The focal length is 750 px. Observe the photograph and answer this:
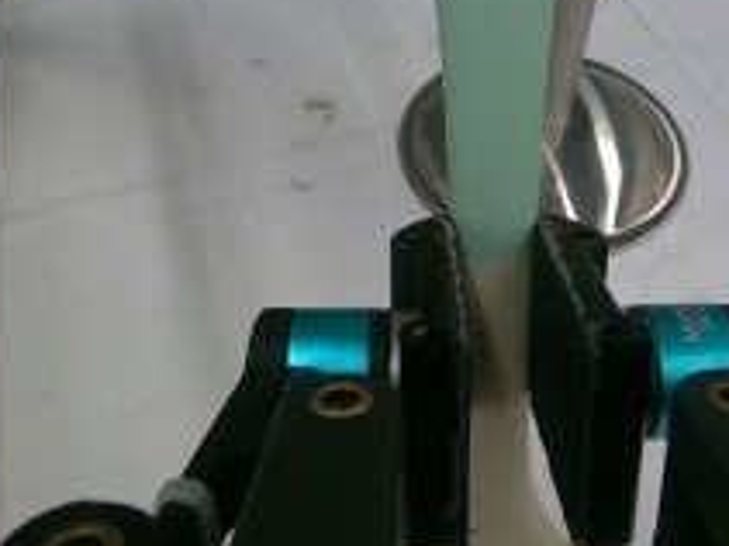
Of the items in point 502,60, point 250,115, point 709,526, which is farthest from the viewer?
point 250,115

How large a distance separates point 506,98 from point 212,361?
0.831ft

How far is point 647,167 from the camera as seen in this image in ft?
1.190

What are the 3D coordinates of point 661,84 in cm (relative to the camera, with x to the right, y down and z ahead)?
(16.7, -10.5, 40.7)

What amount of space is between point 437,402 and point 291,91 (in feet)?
1.176

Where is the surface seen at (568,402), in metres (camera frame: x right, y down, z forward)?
(0.022, 0.014, 0.081)

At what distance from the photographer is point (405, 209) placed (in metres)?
0.360

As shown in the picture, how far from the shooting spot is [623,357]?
0.071 meters

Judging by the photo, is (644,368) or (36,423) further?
(36,423)

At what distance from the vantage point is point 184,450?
29.5 centimetres

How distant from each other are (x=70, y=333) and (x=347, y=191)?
0.139 metres

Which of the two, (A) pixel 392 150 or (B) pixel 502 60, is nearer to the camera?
(B) pixel 502 60

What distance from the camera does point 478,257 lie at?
0.310 ft

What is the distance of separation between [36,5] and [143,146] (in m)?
0.149

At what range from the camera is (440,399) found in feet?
0.245

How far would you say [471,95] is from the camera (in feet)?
0.273

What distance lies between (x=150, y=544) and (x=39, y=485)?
26.2 centimetres

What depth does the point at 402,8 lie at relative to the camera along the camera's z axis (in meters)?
0.451

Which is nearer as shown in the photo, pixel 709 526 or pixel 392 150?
pixel 709 526

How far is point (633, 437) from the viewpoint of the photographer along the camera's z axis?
7.4 centimetres

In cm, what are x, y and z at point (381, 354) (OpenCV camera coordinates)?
(0.2, 0.9, 8.0)

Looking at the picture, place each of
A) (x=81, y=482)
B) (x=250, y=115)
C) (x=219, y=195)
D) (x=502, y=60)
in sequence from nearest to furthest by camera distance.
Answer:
(x=502, y=60) < (x=81, y=482) < (x=219, y=195) < (x=250, y=115)

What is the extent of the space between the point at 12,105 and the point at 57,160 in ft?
0.176
